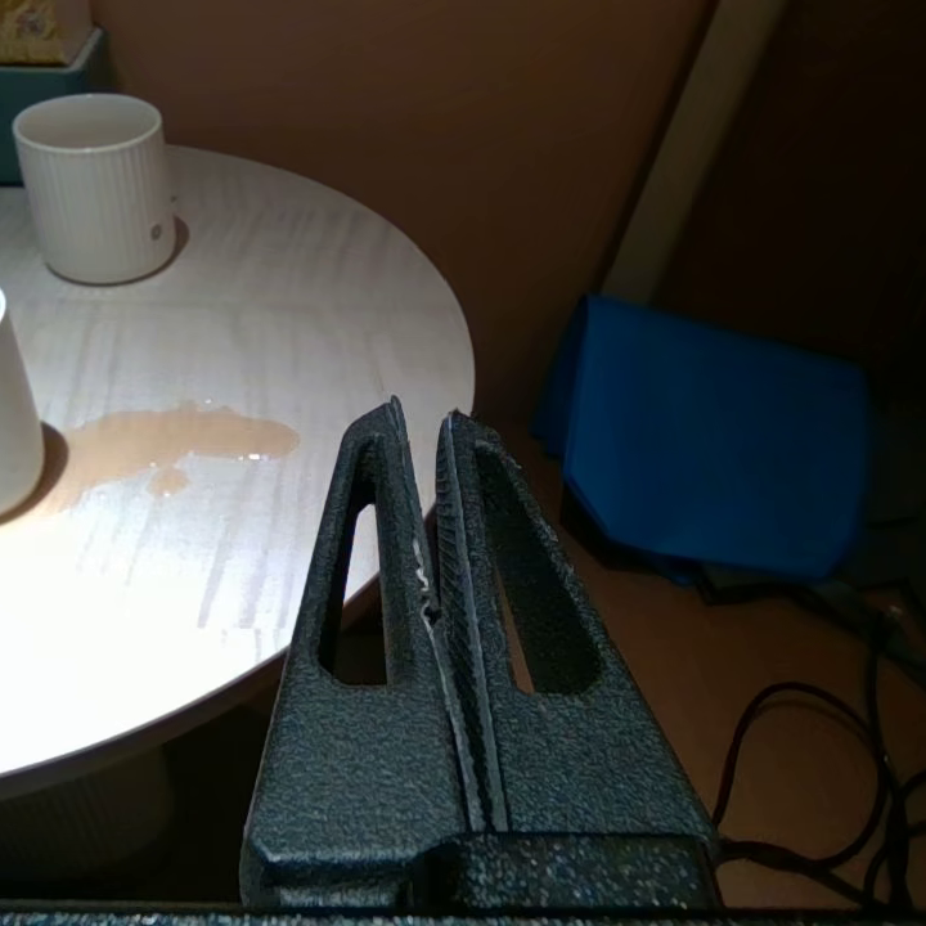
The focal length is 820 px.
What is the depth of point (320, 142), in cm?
75.5
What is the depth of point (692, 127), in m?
0.736
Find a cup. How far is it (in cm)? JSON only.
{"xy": [68, 169], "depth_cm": 49.6}
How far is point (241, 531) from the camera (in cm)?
39.5
